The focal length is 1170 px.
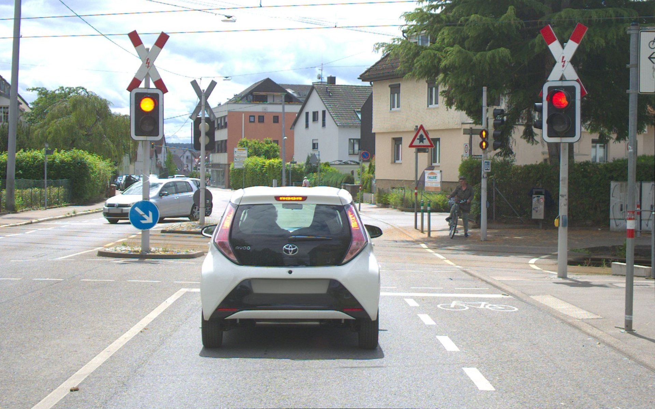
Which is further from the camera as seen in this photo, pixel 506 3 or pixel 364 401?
pixel 506 3

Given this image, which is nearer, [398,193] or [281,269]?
[281,269]

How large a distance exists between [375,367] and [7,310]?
5611 mm

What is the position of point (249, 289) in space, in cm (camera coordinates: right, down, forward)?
(-66, 77, 1019)

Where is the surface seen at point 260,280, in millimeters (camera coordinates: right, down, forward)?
(-561, 692, 10164)

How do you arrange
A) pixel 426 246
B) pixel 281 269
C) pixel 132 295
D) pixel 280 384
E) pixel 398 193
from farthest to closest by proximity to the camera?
pixel 398 193 → pixel 426 246 → pixel 132 295 → pixel 281 269 → pixel 280 384

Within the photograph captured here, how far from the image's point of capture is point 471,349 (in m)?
10.8

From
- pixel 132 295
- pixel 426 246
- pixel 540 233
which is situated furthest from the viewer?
pixel 540 233

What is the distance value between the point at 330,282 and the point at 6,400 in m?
3.12

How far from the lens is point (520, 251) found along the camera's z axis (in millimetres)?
28321

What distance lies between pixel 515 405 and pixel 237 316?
2863 millimetres

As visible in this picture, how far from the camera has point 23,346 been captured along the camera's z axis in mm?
10749

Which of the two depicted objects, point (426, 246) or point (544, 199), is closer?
point (426, 246)

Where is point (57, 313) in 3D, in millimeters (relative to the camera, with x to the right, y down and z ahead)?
(-3054, 1276, 13322)

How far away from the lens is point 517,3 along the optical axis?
1244 inches

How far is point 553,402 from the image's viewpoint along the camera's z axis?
829cm

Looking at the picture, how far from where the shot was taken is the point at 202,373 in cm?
923

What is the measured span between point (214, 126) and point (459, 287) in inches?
728

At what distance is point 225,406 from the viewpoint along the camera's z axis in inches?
314

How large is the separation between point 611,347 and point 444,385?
9.83ft

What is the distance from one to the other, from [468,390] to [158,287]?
876 centimetres

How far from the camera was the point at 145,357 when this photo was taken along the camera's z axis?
10143 millimetres

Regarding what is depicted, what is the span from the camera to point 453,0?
33.2 metres
